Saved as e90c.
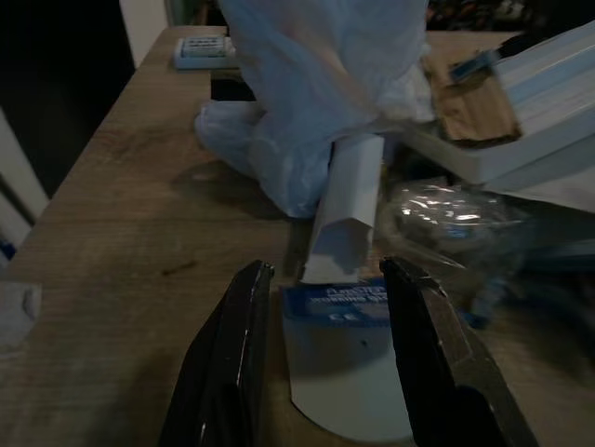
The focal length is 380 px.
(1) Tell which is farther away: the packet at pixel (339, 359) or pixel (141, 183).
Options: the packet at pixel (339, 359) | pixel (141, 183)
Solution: pixel (141, 183)
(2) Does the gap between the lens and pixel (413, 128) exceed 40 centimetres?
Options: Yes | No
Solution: No
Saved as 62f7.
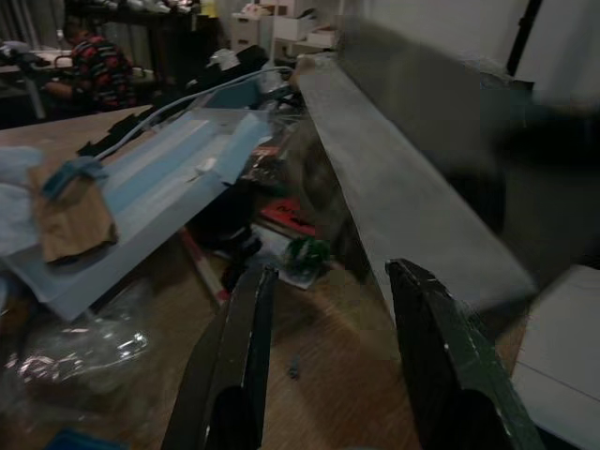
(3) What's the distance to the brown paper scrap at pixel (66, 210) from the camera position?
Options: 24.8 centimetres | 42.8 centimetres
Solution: 24.8 centimetres
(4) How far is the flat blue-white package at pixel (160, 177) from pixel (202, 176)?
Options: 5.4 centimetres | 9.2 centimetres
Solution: 5.4 centimetres
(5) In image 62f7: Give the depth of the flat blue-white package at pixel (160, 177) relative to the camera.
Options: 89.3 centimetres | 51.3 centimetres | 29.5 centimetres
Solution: 29.5 centimetres
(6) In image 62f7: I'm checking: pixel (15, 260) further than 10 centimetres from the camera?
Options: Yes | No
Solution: Yes
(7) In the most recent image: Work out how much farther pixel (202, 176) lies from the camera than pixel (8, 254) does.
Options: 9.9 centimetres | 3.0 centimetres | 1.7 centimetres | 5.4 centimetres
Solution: 5.4 centimetres
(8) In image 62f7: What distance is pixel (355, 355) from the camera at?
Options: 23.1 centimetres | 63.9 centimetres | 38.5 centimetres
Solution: 23.1 centimetres
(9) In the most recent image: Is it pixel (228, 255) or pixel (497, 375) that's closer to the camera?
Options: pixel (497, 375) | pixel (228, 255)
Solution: pixel (497, 375)
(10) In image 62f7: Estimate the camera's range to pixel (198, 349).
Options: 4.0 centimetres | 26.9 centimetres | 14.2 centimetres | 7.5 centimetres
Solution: 7.5 centimetres
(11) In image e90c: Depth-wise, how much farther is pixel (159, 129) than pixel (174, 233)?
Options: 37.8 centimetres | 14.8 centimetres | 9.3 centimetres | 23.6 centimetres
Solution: 9.3 centimetres
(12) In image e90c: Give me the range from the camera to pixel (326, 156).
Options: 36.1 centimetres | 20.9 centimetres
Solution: 20.9 centimetres
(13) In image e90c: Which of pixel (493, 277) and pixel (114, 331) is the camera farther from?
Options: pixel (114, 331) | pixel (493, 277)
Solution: pixel (493, 277)
